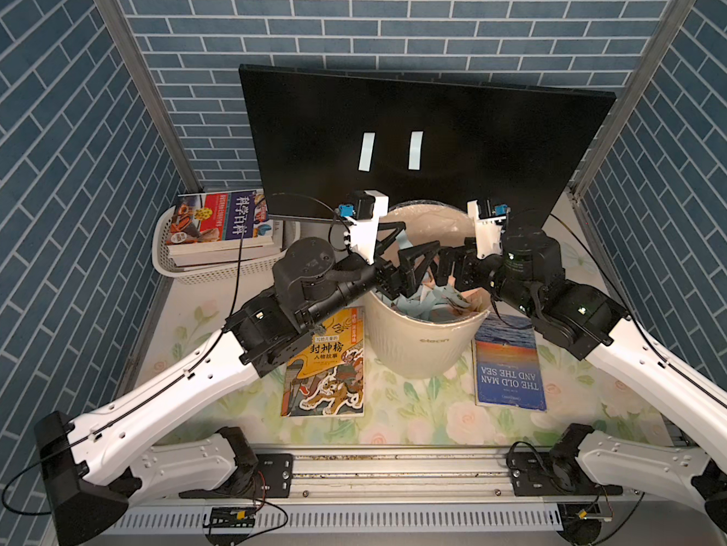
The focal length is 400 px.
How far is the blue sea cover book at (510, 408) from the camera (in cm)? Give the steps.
Physical size ~ 15.1 cm
Edge pixels: (475, 404), (546, 411)
Size in the image = sqrt((546 - 475)**2 + (411 - 404)**2) = 71 px
Distance = focal length * physical size / size in the image = 400 * 15.1 / 71 = 85.1 cm
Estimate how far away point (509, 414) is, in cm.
82.3
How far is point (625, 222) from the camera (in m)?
1.060
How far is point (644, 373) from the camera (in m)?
0.449
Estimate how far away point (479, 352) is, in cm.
88.8
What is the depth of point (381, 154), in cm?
74.1
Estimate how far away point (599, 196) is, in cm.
118.1
